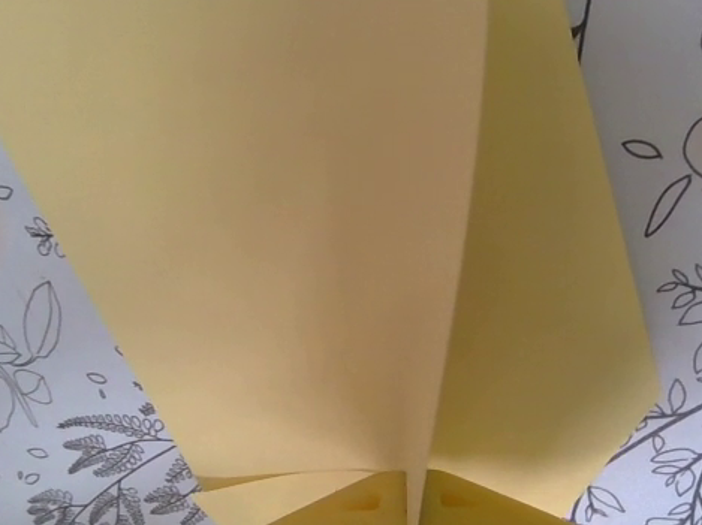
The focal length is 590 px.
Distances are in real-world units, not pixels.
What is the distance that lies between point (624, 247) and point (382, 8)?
0.046 m

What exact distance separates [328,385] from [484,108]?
5.5 cm

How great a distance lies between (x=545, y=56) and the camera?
0.235 ft

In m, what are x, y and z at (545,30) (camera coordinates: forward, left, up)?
(0.071, -0.024, 0.029)

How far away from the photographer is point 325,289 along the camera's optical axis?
0.096 m

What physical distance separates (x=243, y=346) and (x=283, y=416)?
1.6 centimetres

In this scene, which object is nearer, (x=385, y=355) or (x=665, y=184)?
(x=665, y=184)

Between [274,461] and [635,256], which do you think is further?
[274,461]

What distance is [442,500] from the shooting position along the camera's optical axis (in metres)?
0.078

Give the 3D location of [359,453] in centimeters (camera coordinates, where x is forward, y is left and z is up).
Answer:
(10.8, -0.2, -3.6)

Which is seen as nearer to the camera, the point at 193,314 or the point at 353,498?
the point at 353,498

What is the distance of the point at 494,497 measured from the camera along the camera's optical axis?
0.077 m

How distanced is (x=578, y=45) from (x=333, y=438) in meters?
0.077

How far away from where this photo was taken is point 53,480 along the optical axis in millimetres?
145

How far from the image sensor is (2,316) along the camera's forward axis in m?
0.127

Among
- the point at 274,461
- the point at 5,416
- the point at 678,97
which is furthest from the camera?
the point at 5,416

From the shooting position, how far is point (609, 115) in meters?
0.072

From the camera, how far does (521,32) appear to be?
0.235 feet

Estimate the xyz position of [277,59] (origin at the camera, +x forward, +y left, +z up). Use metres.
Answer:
(0.084, 0.010, 0.029)

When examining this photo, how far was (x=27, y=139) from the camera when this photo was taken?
106 mm

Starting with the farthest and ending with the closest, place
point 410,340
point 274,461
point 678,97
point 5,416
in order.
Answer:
point 5,416
point 274,461
point 410,340
point 678,97

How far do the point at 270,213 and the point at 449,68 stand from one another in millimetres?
36
